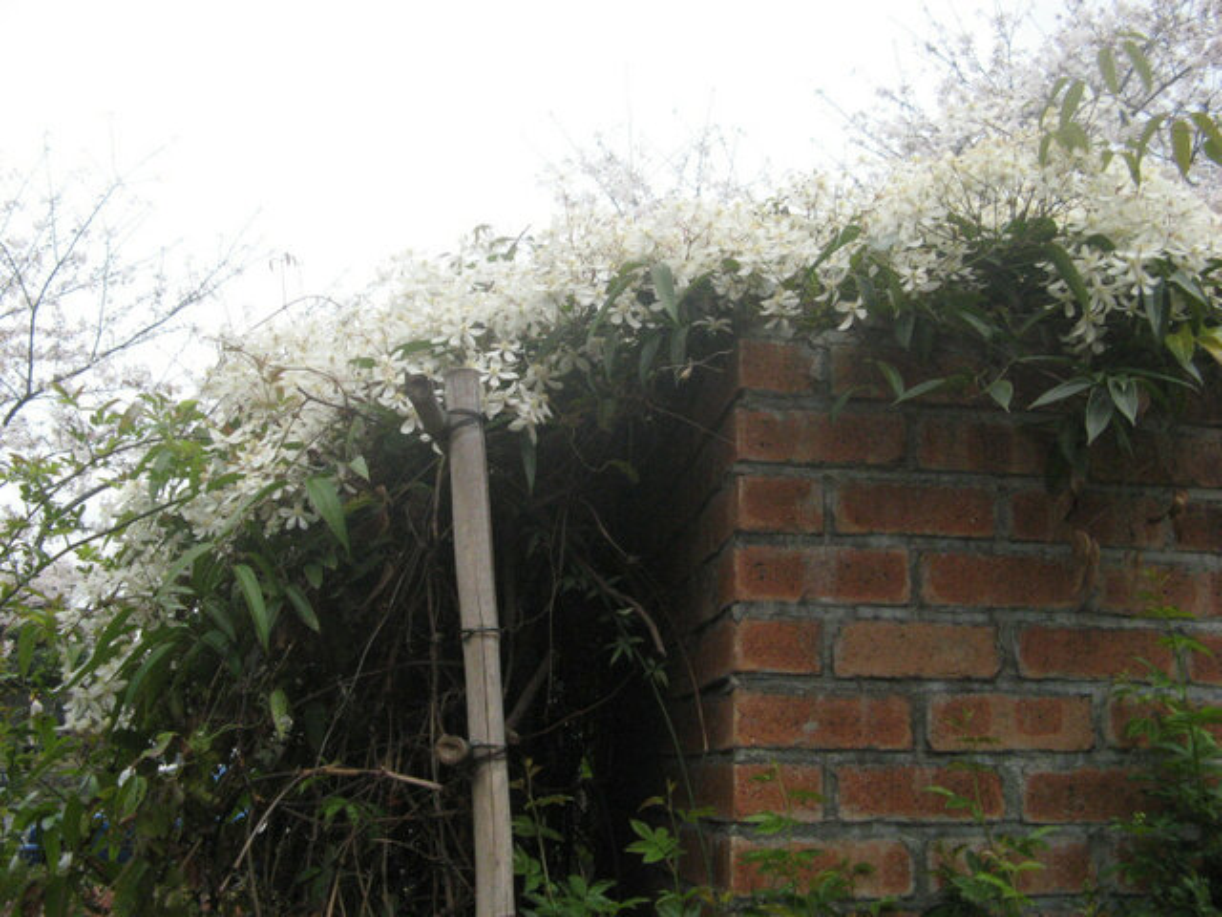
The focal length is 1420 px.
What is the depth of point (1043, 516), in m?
1.88
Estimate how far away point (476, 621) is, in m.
1.75
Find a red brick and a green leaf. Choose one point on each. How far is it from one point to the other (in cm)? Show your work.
Red brick: pixel (833, 858), depth: about 173.8 cm
Green leaf: pixel (254, 602), depth: about 172.8 cm
Difference in the image plane: about 77.0 cm
Depth difference = 173.8 - 172.8 = 1.0 cm
Straight-line distance = sqrt(difference in the image plane^2 + depth difference^2) = sqrt(77.0^2 + 1.0^2) = 77.0 cm
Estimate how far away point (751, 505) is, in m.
1.81
